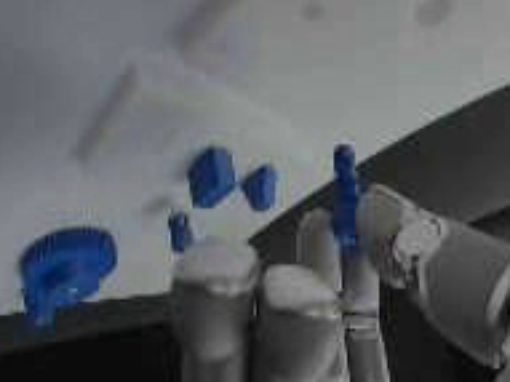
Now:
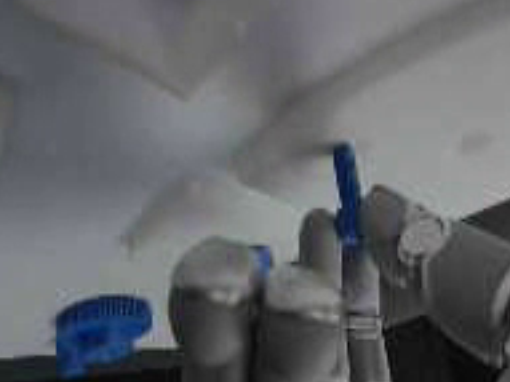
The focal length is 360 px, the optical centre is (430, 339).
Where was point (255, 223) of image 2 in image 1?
[209, 118]
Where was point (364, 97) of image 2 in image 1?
out of view
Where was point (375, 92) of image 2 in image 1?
out of view
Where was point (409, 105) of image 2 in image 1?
out of view
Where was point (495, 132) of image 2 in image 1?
[458, 0]
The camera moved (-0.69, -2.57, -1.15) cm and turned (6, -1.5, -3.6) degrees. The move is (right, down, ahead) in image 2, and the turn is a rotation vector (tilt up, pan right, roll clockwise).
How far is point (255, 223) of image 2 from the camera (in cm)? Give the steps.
In image 1: (209, 118)
Lens distortion: too large to triangulate
Depth ≈ 15.1 cm
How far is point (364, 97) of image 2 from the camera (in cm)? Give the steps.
In image 1: out of view, so can't triangulate
Depth ≈ 10.0 cm
